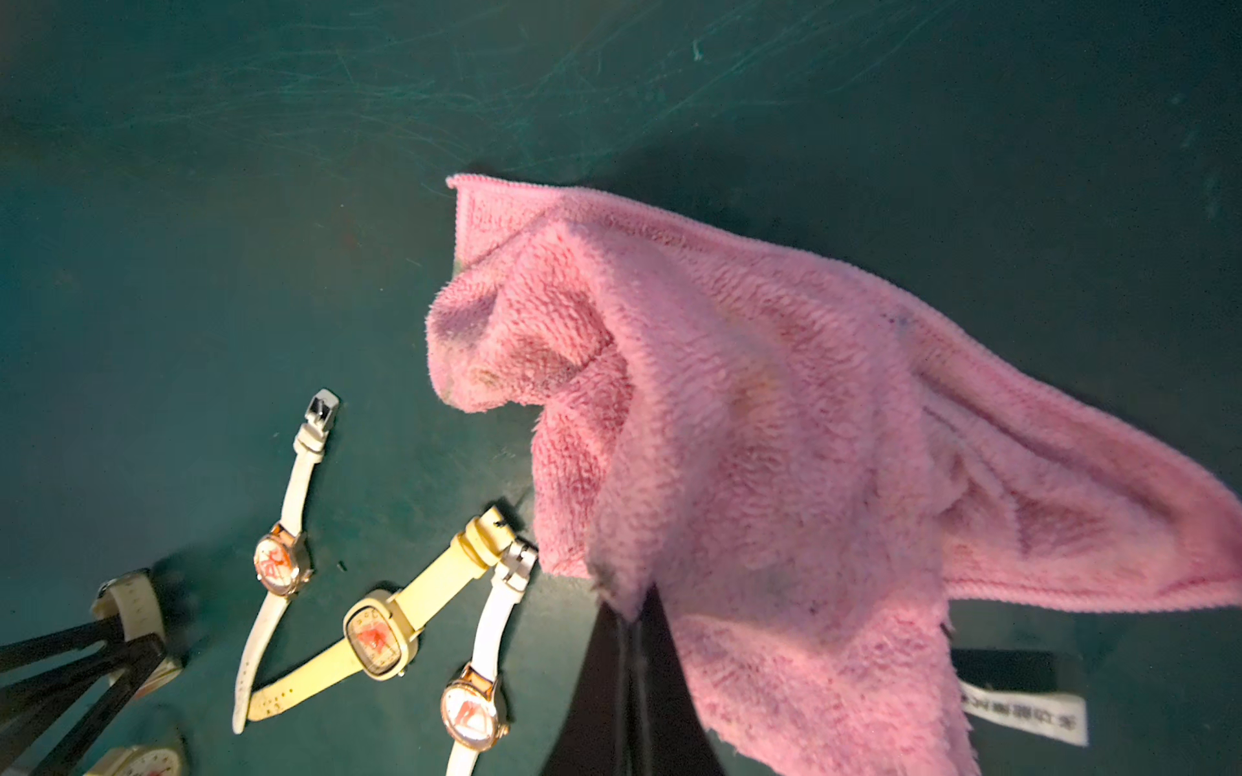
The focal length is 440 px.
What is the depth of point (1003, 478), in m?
0.115
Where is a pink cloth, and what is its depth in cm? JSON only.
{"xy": [907, 489], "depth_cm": 11.2}
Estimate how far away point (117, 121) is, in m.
0.228
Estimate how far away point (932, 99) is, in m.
0.119
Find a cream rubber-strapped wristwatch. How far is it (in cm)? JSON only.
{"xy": [282, 559], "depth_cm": 21.0}
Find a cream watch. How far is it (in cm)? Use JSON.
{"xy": [385, 621], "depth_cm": 19.2}
